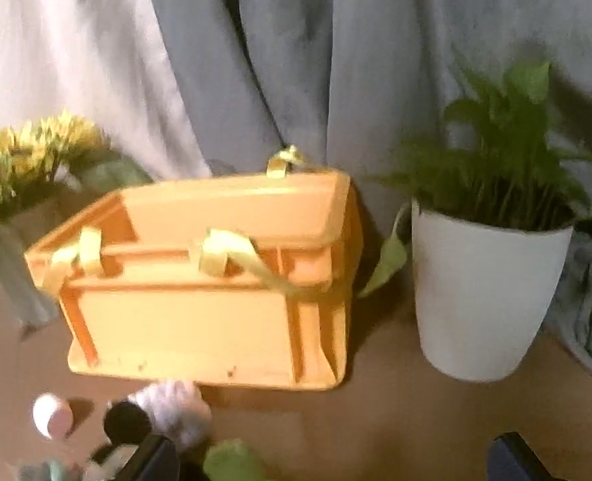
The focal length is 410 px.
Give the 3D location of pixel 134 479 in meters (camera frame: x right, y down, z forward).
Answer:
(-0.039, 0.053, 0.078)

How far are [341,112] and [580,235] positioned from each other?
292 millimetres

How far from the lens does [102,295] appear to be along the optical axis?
13.37 inches

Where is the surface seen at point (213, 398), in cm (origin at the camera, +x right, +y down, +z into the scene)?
(-7.5, 13.5, 33.8)

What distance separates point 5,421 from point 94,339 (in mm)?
139

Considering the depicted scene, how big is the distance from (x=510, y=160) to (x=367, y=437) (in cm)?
23.1

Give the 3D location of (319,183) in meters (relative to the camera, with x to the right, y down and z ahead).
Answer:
(0.024, -0.061, 0.438)

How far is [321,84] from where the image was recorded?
442 mm

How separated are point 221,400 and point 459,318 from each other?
8.39 inches

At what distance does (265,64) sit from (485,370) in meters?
0.382

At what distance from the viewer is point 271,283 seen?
0.927 feet

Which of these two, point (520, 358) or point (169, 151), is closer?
point (520, 358)

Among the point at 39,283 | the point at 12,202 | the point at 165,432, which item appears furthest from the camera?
the point at 12,202

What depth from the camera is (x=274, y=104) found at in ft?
1.492

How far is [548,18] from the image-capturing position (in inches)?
10.69

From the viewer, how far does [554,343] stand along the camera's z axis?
363 mm

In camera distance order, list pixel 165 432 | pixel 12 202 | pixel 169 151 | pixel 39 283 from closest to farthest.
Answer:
1. pixel 165 432
2. pixel 39 283
3. pixel 12 202
4. pixel 169 151

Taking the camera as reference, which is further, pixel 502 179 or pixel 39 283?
pixel 39 283

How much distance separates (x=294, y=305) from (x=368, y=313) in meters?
0.161

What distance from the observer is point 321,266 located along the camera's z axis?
0.283m

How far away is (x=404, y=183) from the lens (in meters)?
0.295

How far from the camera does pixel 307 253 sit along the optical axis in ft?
0.920

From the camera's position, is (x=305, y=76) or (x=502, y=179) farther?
(x=305, y=76)
